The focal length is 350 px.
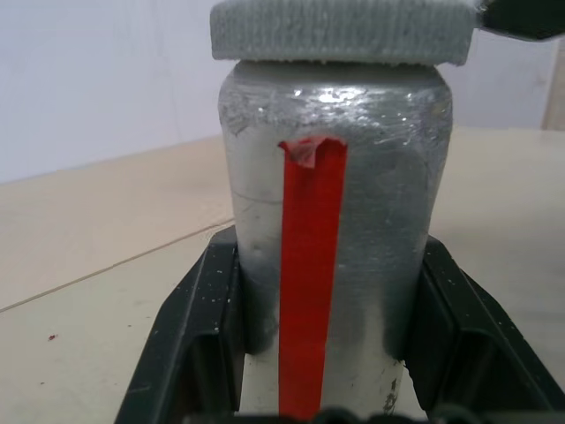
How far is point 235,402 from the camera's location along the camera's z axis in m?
0.07

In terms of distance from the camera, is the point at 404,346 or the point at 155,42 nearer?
the point at 404,346

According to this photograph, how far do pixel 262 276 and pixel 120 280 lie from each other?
18.3 cm

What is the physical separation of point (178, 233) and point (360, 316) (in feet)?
0.74

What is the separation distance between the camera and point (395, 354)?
74mm

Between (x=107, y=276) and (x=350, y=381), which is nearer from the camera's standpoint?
(x=350, y=381)

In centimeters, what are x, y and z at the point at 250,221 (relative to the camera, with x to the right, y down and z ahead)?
(-0.6, 0.1, 6.5)

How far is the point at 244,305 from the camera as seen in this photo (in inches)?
2.95

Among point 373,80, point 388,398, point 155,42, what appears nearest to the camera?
point 373,80

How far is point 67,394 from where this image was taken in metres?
0.14

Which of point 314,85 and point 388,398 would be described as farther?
point 388,398

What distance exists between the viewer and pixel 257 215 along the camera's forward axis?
0.06m

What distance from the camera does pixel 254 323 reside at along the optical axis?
74mm

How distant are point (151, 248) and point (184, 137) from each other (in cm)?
42.1

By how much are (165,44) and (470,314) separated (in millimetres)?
632

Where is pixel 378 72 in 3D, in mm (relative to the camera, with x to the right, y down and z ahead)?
(16, -23, 57)

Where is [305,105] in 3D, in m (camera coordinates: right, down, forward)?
(0.004, -0.018, 0.056)

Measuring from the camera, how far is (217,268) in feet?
0.23

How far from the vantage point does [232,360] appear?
6.3 cm

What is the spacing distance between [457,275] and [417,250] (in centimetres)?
1.1

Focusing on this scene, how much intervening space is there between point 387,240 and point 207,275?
3.5 centimetres

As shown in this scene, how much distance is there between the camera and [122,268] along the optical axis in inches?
9.11

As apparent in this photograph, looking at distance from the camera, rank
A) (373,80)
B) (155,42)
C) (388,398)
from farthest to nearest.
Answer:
(155,42) → (388,398) → (373,80)
